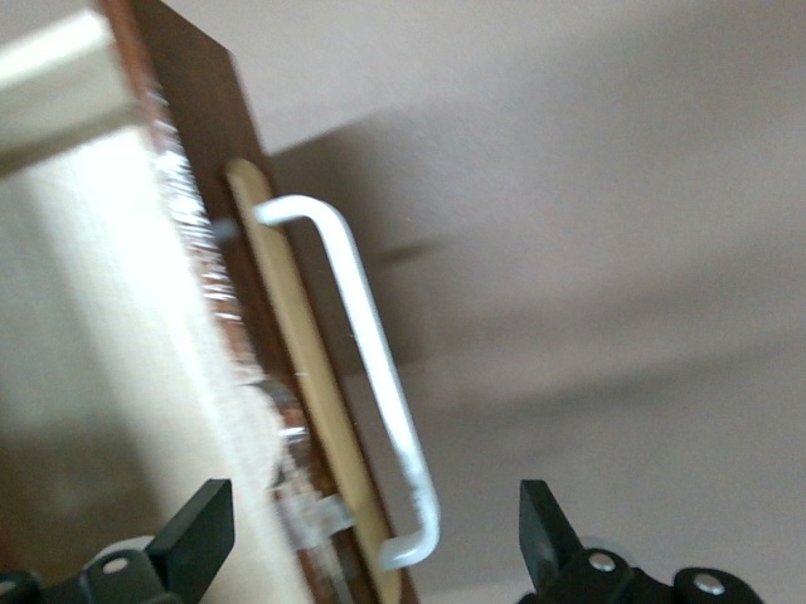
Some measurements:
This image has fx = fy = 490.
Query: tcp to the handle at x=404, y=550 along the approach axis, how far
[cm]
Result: 3.7
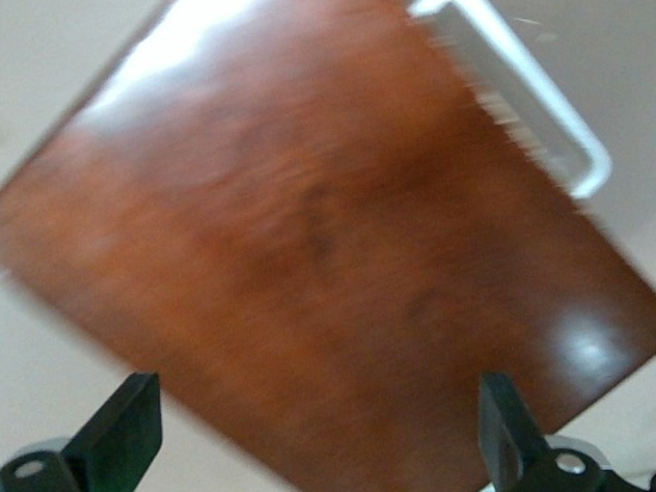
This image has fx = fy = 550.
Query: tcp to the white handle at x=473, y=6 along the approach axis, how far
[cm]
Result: 19.0
